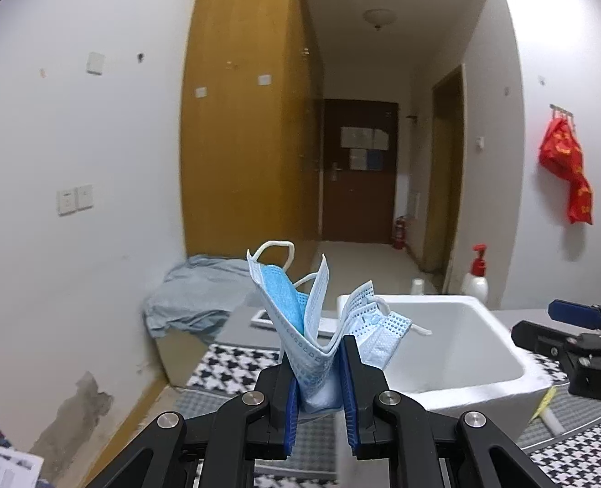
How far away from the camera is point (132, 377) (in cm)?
101.3

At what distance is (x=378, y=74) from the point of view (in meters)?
3.337

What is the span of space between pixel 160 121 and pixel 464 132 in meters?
2.068

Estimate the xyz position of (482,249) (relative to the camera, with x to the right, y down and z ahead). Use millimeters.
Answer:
(295, 2, 390)

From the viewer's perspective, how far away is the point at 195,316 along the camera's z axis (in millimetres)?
1087

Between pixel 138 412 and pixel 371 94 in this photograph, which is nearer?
pixel 138 412

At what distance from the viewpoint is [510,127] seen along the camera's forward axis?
1.165 meters

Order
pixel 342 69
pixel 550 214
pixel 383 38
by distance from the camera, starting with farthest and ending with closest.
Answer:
pixel 342 69
pixel 383 38
pixel 550 214

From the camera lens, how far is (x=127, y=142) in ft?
3.253

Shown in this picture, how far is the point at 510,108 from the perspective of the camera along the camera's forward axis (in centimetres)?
112.6

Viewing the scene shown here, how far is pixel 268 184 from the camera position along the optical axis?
1.415 meters

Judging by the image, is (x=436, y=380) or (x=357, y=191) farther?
(x=357, y=191)

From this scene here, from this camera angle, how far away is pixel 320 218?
3.985m

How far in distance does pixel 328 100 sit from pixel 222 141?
107.44 inches

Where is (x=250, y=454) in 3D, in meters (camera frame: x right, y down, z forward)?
(-0.014, 0.054, 0.057)

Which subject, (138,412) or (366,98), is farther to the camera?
(366,98)

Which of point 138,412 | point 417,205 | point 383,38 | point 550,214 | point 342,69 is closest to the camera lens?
point 138,412

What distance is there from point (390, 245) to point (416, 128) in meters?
1.667

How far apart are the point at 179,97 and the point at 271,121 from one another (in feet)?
1.881

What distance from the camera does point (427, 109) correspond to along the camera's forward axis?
2.663 metres

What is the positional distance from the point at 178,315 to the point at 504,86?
2.127 m

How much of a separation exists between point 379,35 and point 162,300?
3.091 m

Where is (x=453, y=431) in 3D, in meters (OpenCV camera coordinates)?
(0.041, 0.050, 0.055)
